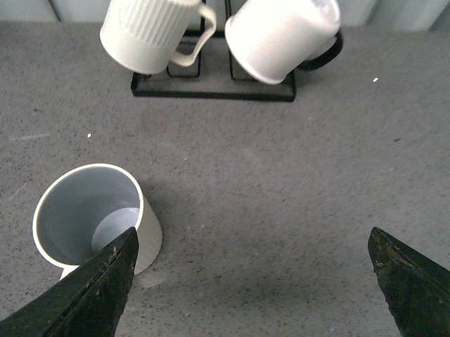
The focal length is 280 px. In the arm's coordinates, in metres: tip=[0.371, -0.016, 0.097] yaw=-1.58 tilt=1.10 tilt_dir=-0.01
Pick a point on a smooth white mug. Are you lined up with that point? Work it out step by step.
Smooth white mug: at (271, 35)
Where the gripper would land if lowered vertically: (232, 307)
Gap right in the picture ≈ 0.034 m
Gap up in the picture ≈ 0.222 m
Picture right, in the arm's axes = (cos(yaw), sin(yaw)) = (cos(-1.58), sin(-1.58)) = (-0.009, -1.000)
Picture up, in the arm's axes = (-sin(yaw), cos(yaw)) = (1.000, -0.009)
Move = gap right · picture right + gap up · picture up = 0.034 · (-0.009, -1.000) + 0.222 · (1.000, -0.009) = (0.222, -0.036) m
New position = tip + move = (0.371, -0.016) + (0.222, -0.036) = (0.593, -0.052) m
Distance to move = √(0.222² + (-0.036)²) = 0.225 m
Lined up (within 0.02 m)? 0.225 ≥ 0.02, so no
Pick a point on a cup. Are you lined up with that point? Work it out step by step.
Cup: at (143, 31)
Where the gripper would land if lowered vertically: (232, 307)
Gap right in the picture ≈ -0.091 m
Gap up in the picture ≈ 0.230 m
Picture right, in the arm's axes = (cos(yaw), sin(yaw)) = (cos(-1.58), sin(-1.58)) = (-0.009, -1.000)
Picture up, in the arm's axes = (-sin(yaw), cos(yaw)) = (1.000, -0.009)
Move = gap right · picture right + gap up · picture up = -0.091 · (-0.009, -1.000) + 0.230 · (1.000, -0.009) = (0.231, 0.089) m
New position = tip + move = (0.371, -0.016) + (0.231, 0.089) = (0.602, 0.073) m
Distance to move = √(0.231² + 0.089²) = 0.248 m
Lined up (within 0.02 m)? 0.248 ≥ 0.02, so no
